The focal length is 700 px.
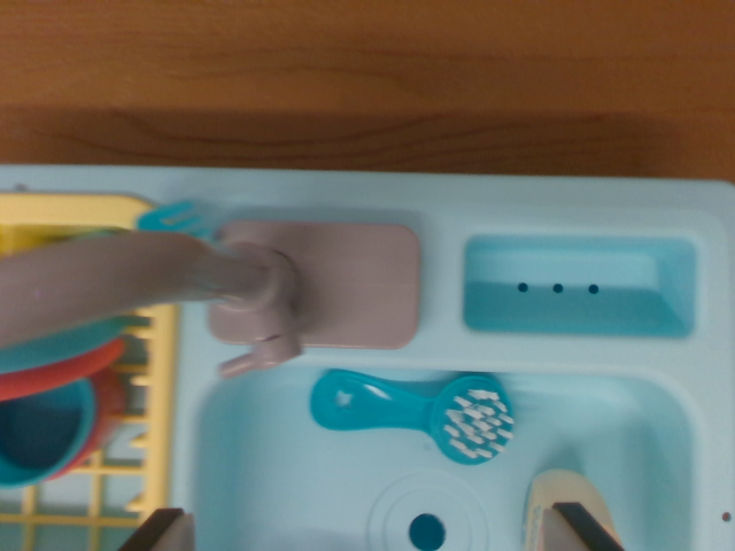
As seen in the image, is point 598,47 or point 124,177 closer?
point 124,177

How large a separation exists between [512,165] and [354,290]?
0.511 feet

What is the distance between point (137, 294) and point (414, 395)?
19.8 cm

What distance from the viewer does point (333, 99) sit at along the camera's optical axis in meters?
0.388

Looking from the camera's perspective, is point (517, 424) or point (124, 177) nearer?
point (124, 177)

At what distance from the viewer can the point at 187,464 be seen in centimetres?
28.7

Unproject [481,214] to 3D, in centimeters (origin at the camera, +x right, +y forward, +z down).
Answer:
(4.4, 28.5, -2.8)

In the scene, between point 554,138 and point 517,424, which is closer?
point 517,424

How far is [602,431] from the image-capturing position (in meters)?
0.339

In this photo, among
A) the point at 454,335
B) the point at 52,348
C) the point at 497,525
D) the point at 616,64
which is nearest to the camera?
the point at 52,348

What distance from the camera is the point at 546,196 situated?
285mm

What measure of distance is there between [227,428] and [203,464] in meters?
0.026

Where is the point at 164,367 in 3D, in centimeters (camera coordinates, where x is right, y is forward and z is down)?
(-8.3, 28.3, 3.4)

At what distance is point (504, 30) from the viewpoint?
1.264 feet

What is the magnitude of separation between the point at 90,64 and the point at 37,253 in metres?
0.296

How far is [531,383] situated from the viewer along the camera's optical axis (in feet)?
1.115

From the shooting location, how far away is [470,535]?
0.342m

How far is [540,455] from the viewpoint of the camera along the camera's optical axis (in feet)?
1.115

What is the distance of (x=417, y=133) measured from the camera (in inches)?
15.18

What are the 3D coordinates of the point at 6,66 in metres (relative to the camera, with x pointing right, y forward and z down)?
(-0.210, 0.405, -0.125)

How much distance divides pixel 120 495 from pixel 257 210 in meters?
0.165

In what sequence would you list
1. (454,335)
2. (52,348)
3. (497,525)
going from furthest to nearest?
1. (497,525)
2. (454,335)
3. (52,348)

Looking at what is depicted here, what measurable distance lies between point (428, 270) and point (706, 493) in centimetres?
13.9
